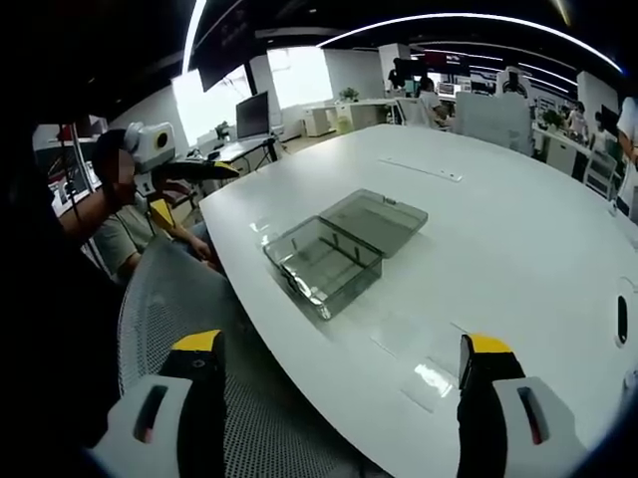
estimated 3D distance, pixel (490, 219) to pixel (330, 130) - 190.3 in
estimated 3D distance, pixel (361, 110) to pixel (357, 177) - 156.2 in
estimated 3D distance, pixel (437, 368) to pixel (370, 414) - 3.6 in
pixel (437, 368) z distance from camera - 7.4 in
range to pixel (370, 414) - 6.4 in
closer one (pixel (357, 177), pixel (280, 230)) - pixel (280, 230)
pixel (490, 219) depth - 14.0 in
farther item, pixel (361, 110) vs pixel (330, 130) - pixel (330, 130)
